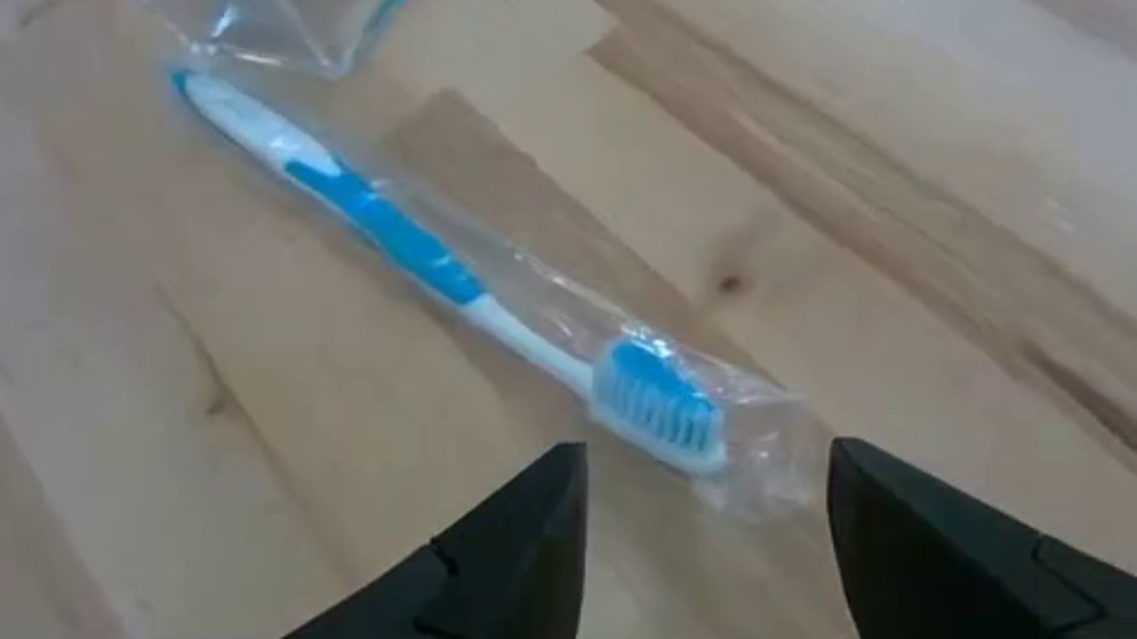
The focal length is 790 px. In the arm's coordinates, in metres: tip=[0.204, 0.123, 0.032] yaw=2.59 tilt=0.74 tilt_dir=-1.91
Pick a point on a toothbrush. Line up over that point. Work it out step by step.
Toothbrush: pixel (649, 403)
Going straight down, the gripper lands at: (749, 527)
Gap right in the image ≈ -0.018 m
Gap up in the image ≈ 0.023 m
Image right, in the arm's axes = (cos(yaw), sin(yaw)) = (cos(2.59), sin(2.59)) = (-0.852, 0.524)
Image up, in the arm's axes = (-sin(yaw), cos(yaw)) = (-0.524, -0.852)
Move = gap right * image right + gap up * image up = -0.018 * (-0.852, 0.524) + 0.023 * (-0.524, -0.852) = (0.003, -0.029) m
Target = tip + move = (0.204, 0.123) + (0.003, -0.029) = (0.207, 0.094) m
Distance to move = sqrt(0.003^2 + (-0.029)^2) = 0.029 m
Already lined up (within 0.02 m)? 0.029 >= 0.02, so no
